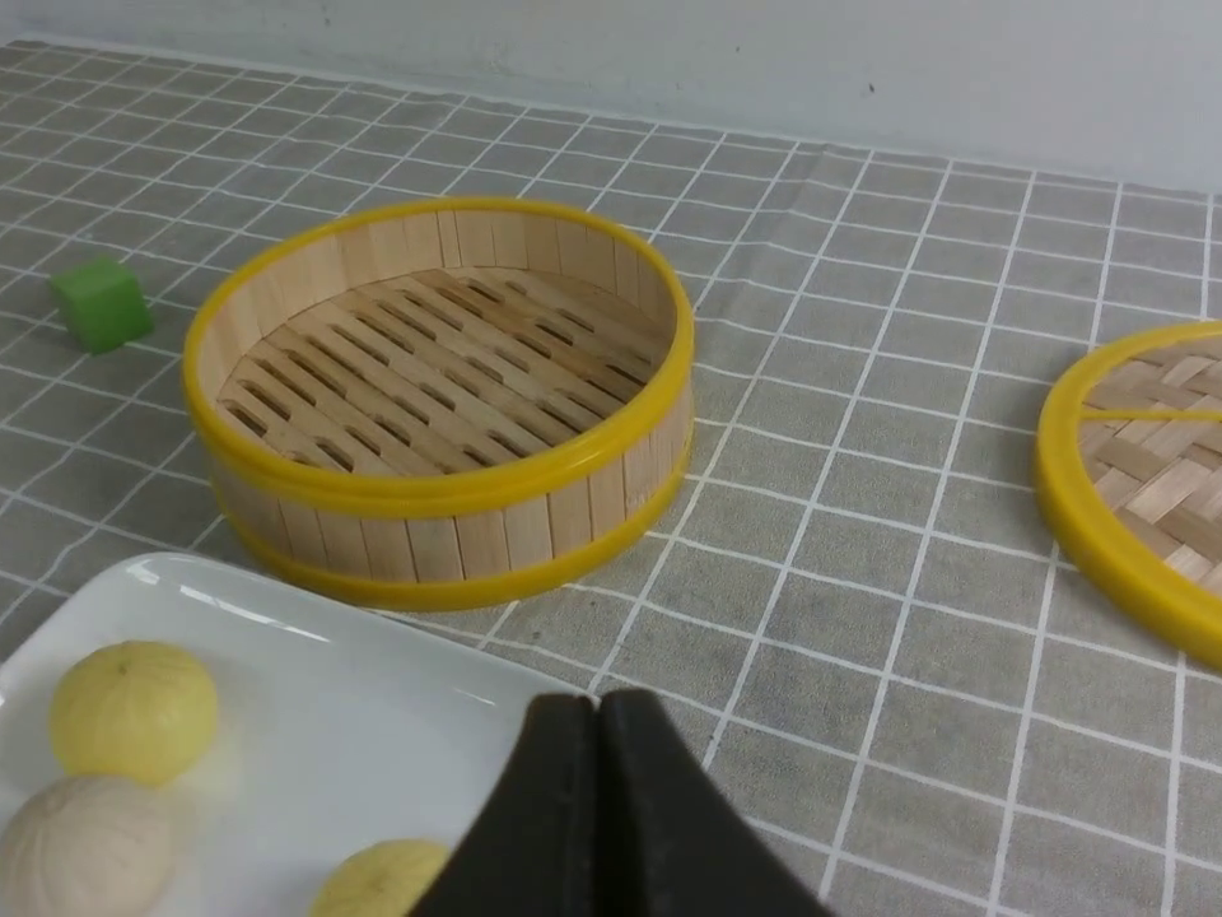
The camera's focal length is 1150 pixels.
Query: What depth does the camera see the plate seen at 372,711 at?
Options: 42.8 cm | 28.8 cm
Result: 42.8 cm
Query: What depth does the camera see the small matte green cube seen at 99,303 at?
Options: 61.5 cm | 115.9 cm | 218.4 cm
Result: 61.5 cm
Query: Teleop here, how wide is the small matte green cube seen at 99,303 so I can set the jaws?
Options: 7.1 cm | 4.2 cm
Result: 4.2 cm
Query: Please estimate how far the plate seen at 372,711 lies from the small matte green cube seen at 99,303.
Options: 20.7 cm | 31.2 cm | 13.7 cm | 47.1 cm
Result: 31.2 cm
